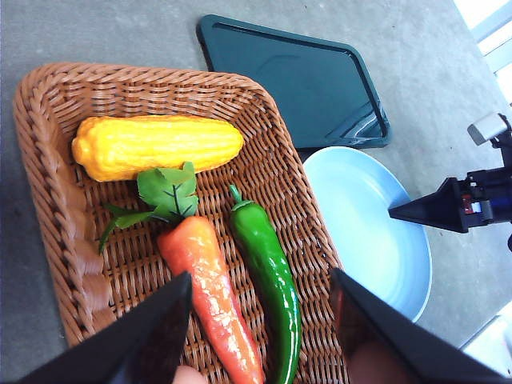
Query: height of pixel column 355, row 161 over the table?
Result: 1.7 centimetres.
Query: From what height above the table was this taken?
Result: 27.7 centimetres.
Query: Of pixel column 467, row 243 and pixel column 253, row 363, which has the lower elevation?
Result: Pixel column 467, row 243.
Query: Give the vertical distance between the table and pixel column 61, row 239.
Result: 6.3 centimetres.
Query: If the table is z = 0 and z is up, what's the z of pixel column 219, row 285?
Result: 4.4 centimetres.
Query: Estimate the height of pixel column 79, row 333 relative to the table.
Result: 6.4 centimetres.
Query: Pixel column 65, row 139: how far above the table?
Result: 2.8 centimetres.
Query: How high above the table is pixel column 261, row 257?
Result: 3.6 centimetres.
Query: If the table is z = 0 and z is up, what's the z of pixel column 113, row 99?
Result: 4.4 centimetres.
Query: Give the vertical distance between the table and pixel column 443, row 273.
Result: 0.0 centimetres.
